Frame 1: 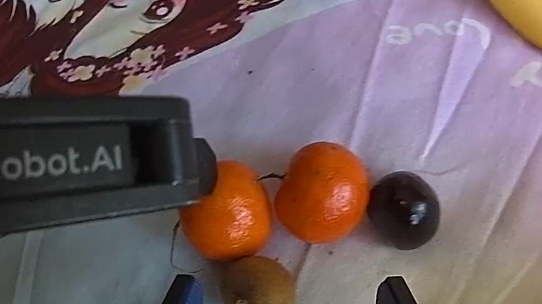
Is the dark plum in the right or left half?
Right.
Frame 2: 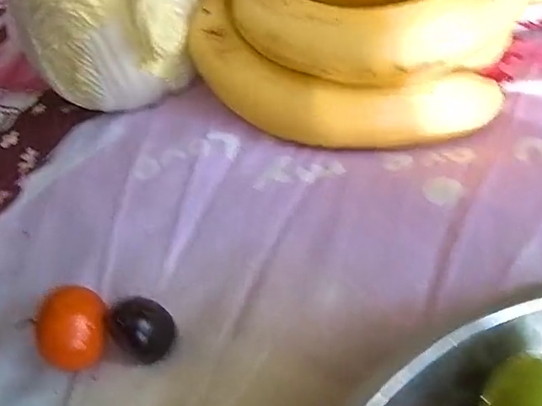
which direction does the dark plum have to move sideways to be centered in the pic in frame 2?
Right.
